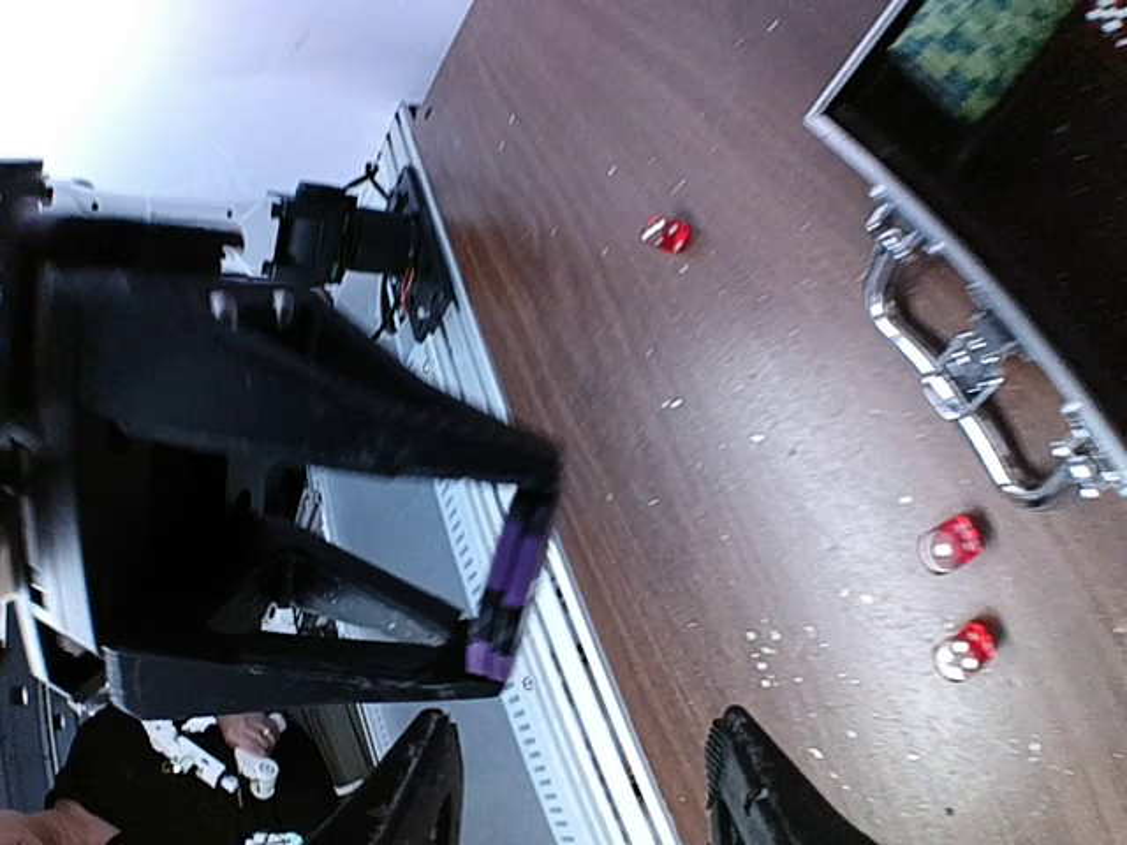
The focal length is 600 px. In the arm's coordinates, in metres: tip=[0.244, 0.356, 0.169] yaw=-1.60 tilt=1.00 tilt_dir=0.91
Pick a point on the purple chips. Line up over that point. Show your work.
Purple chips: pixel (511, 581)
Spot straight below the gripper: (918, 590)
Gap right in the image ≈ 0.001 m
Gap up in the image ≈ 0.030 m
Image right, in the arm's axes = (cos(yaw), sin(yaw)) = (cos(-1.60), sin(-1.60)) = (-0.029, -1.000)
Image up, in the arm's axes = (-sin(yaw), cos(yaw)) = (1.000, -0.029)
Move = gap right × image right + gap up × image up = 0.001 × (-0.029, -1.000) + 0.030 × (1.000, -0.029) = (0.030, -0.002) m
New position = tip + move = (0.244, 0.356) + (0.030, -0.002) = (0.274, 0.354) m
Length of the move = √(0.030² + (-0.002)²) = 0.030 m
Lined up to begin with (within 0.02 m)? 0.030 ≥ 0.02, so no
